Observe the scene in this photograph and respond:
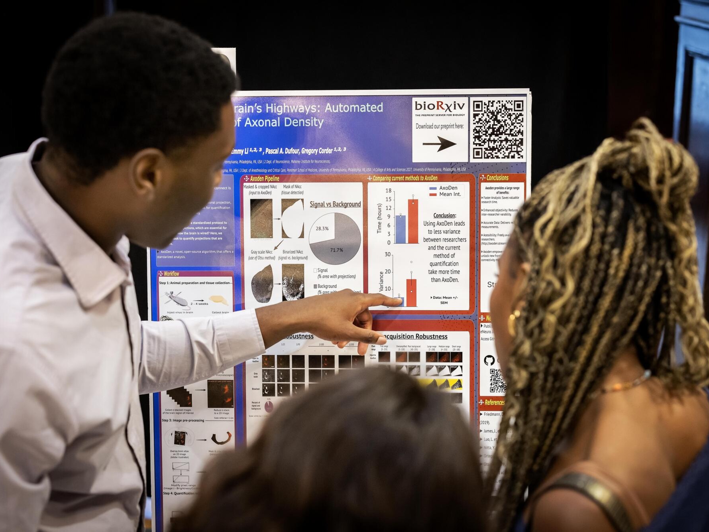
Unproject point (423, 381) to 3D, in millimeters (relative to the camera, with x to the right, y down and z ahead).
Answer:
(199, 335, 1937)

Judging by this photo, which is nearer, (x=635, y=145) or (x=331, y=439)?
(x=331, y=439)

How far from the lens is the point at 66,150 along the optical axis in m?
1.20

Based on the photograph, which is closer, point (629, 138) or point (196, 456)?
point (629, 138)

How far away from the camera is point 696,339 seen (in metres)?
1.14

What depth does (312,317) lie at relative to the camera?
1826mm

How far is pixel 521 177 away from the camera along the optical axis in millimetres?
1895

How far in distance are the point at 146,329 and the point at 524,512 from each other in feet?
3.56

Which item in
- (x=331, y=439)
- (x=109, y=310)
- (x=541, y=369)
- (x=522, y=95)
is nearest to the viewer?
(x=331, y=439)

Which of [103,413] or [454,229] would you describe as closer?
[103,413]

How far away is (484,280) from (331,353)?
1.62 feet

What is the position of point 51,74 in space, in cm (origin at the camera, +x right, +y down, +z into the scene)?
(-54, -34, 119)

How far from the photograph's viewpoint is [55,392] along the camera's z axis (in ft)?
3.67

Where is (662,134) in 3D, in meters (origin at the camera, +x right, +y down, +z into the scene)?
(0.89, -0.38, 1.93)

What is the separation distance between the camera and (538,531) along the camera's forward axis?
3.12 ft

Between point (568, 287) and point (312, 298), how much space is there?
3.00 feet

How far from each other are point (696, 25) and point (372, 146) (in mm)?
941

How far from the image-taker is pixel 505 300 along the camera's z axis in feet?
4.02

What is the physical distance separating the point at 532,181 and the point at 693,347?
0.94m

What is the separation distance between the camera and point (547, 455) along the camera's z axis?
1.16 m

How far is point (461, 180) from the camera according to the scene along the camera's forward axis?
190cm

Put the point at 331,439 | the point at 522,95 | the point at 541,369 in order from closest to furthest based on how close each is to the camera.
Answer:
1. the point at 331,439
2. the point at 541,369
3. the point at 522,95

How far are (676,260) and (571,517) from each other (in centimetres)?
47
